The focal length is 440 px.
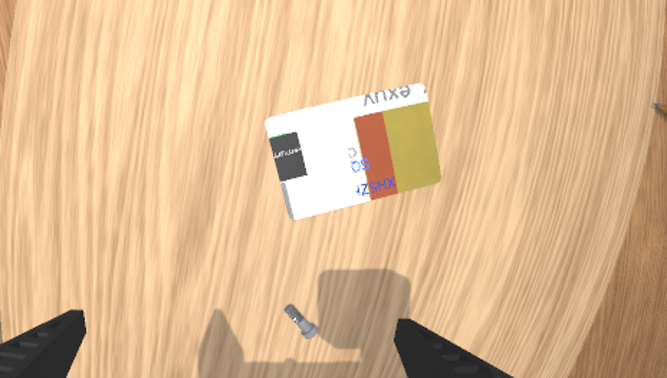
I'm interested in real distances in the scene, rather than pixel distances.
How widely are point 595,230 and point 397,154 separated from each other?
0.16 meters

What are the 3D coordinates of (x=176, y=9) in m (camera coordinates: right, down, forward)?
(-0.072, -0.089, 0.194)

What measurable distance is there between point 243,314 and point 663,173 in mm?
324

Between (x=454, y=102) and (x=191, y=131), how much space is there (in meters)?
0.14

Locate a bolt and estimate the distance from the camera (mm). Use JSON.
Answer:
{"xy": [301, 322], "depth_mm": 233}

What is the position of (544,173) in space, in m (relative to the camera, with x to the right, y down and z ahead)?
(0.131, -0.012, 0.255)

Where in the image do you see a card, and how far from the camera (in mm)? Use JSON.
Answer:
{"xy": [354, 150], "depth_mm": 226}

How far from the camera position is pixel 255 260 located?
22.8cm

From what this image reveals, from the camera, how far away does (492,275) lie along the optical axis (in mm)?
261

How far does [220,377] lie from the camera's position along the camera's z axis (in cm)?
23.8

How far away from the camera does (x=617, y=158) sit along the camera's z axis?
10.49 inches

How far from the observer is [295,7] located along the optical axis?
207 mm

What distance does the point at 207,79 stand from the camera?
20.5 cm

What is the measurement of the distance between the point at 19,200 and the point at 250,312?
14.3 cm

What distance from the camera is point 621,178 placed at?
0.888 feet

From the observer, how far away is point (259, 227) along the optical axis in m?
0.23
